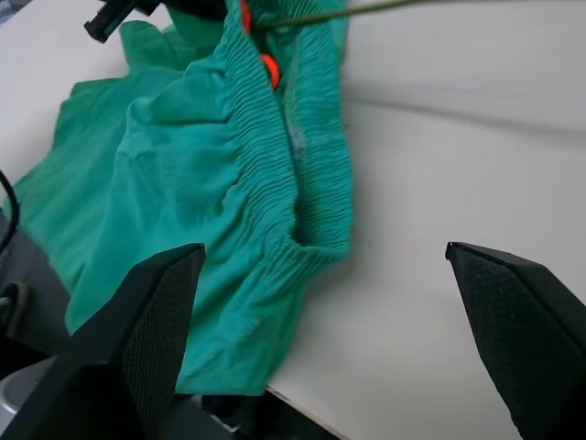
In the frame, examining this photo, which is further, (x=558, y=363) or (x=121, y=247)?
(x=121, y=247)

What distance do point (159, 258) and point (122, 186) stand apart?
115 millimetres

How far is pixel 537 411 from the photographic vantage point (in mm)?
66

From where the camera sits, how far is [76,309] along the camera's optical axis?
0.179 meters

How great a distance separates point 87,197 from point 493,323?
0.758ft

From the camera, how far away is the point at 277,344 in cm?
15.1

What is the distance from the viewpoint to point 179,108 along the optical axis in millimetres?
187

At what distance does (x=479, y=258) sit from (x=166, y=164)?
0.147m

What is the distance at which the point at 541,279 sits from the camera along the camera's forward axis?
0.235 feet

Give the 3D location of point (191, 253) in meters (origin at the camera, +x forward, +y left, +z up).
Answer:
(0.091, 0.025, -0.008)

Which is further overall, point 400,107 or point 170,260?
point 400,107

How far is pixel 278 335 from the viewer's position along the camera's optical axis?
151 mm

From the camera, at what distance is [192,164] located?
0.178 m

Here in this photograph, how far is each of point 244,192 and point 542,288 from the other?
0.394 feet

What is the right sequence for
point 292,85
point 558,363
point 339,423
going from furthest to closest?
1. point 292,85
2. point 339,423
3. point 558,363

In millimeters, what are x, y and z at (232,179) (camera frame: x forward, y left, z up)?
(171, 28, 20)

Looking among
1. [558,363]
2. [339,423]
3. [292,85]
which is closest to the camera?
[558,363]

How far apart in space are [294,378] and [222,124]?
0.126m

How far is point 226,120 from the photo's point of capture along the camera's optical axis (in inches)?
7.22

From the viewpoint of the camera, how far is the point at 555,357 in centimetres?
6.2

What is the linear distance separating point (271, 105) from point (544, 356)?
0.150 meters

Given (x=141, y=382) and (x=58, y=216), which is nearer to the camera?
(x=141, y=382)

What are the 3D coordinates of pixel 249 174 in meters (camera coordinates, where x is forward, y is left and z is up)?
(0.167, 0.019, 0.022)
